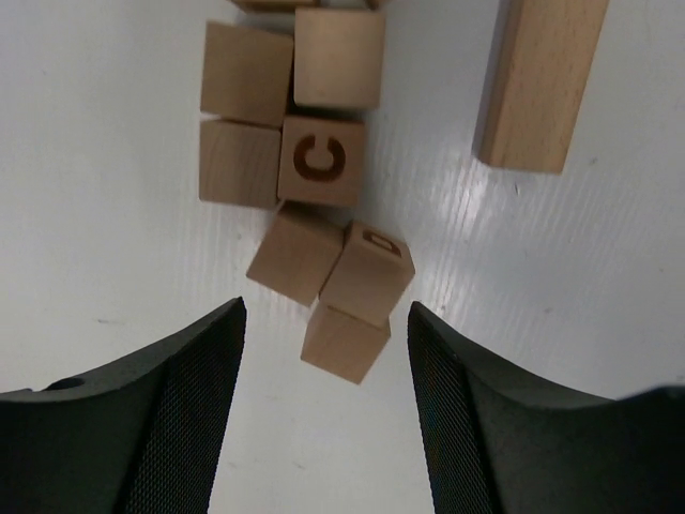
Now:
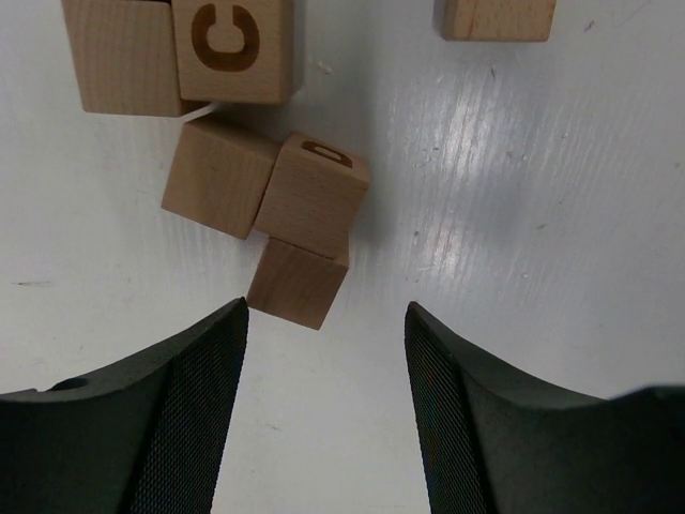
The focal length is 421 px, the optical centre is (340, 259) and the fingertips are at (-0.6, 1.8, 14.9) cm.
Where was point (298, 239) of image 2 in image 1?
[351, 309]
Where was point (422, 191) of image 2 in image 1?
[452, 273]
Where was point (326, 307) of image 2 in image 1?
[368, 367]
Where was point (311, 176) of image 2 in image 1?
[368, 261]
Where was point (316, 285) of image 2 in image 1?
[362, 348]
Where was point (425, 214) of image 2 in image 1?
[452, 291]
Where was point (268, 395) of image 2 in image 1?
[298, 436]
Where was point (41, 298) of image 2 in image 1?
[114, 335]
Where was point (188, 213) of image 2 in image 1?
[267, 282]
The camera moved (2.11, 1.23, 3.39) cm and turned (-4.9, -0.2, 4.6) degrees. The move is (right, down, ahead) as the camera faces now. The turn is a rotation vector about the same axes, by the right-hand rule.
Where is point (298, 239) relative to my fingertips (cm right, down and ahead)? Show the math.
In image 1: (351, 309)
Lens distortion: small
With the camera's turn undone = (351, 309) rotated by (4.9, 0.2, -4.6) degrees = (355, 272)
Parallax in x = 355 - 298 = 57 px
Pixels from centre = 355 - 340 = 15 px
Depth = (focal length × move right - pixels from centre × move ahead) / parallax = (421 × 2.11 - 15 × 3.39) / 57 = (888.31 - 50.85) / 57 = 837.46 / 57 = 14.7 cm
Right of the camera = (x - centre x) × depth / focal length = (298 - 340) × 14.7 / 421 = -1.5 cm
Down from the camera = (y - centre y) × depth / focal length = (239 - 259) × 14.7 / 421 = -0.7 cm
From the fingertips = (right, down, depth) - fingertips = (-1.5, -0.7, 14.7) - (-0.6, 1.8, 14.9) = (-0.9, -2.5, -0.2) cm
Between the fingers? no
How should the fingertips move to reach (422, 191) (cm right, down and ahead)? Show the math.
In image 1: (452, 273)
Lens distortion: small
With the camera's turn undone = (452, 273) rotated by (4.9, 0.2, -4.6) degrees = (453, 228)
Parallax in y = 228 - 191 = 37 px
Pixels from centre = 228 - 259 = -31 px
Depth = (focal length × move down - pixels from centre × move ahead) / parallax = (421 × 1.23 - (-31) × 3.39) / 37 = (517.83 - (-105.09)) / 37 = 622.92 / 37 = 16.8 cm
Right of the camera = (x - centre x) × depth / focal length = (422 - 340) × 16.8 / 421 = 3.3 cm
Down from the camera = (y - centre y) × depth / focal length = (191 - 259) × 16.8 / 421 = -2.7 cm
From the fingertips = (right, down, depth) - fingertips = (3.3, -2.7, 16.8) - (-0.6, 1.8, 14.9) = (3.9, -4.5, 1.9) cm
Between the fingers? no
